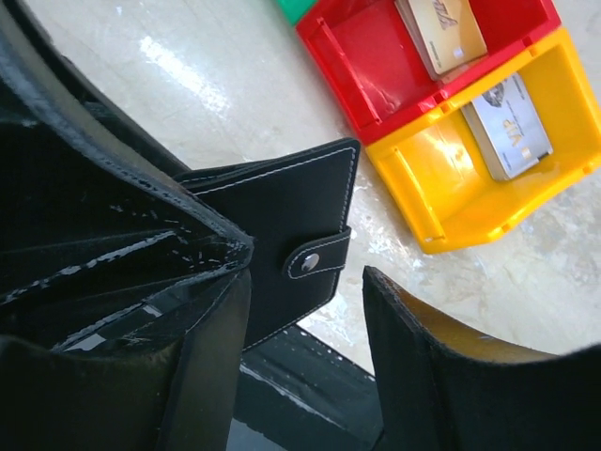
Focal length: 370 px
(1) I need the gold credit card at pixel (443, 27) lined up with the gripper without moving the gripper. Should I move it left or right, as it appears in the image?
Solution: left
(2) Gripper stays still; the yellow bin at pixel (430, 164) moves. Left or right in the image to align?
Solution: left
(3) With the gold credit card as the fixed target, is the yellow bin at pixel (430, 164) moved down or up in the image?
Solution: up
